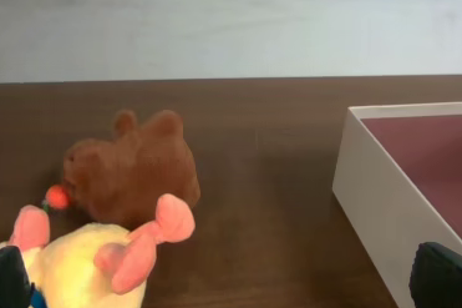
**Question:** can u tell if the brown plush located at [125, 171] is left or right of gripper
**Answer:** left

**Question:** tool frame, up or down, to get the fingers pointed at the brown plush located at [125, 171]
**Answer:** Move down.

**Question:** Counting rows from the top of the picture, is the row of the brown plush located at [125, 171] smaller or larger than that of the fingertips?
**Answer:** The row number is smaller for the brown plush located at [125, 171].

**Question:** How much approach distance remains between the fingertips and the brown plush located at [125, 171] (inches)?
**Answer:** That'd be 8.0 in.

